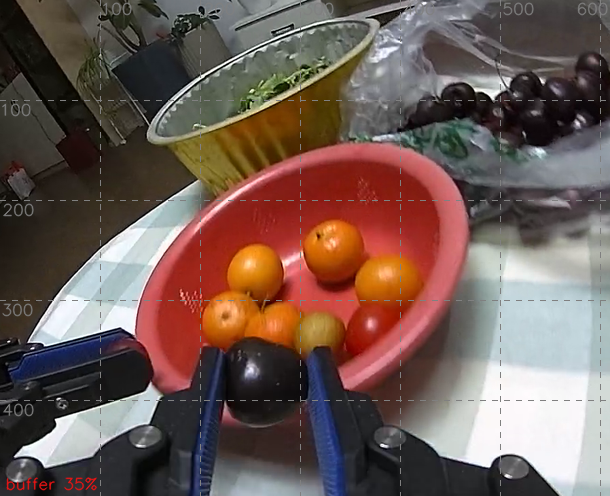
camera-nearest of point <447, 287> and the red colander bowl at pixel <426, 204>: point <447, 287>
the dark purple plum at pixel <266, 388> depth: 11.4 centimetres
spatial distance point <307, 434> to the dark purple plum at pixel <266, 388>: 10.5 centimetres
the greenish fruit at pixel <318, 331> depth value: 20.3 centimetres
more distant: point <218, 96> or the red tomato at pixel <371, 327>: point <218, 96>
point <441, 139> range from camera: 23.4 centimetres
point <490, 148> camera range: 20.4 centimetres
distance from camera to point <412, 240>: 24.8 centimetres
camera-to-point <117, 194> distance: 211.3 centimetres
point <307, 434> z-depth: 20.2 centimetres
